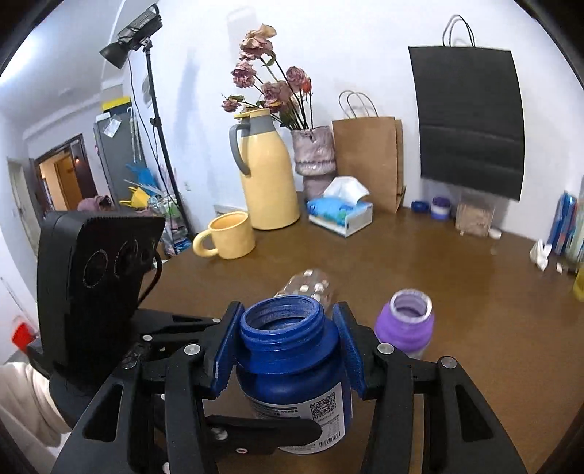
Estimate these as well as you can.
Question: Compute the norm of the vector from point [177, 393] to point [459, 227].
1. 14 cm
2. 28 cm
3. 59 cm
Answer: 3.

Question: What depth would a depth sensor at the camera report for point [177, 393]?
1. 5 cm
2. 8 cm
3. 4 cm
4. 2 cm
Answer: 1.

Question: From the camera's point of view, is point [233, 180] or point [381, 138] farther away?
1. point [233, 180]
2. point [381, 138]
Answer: 1.

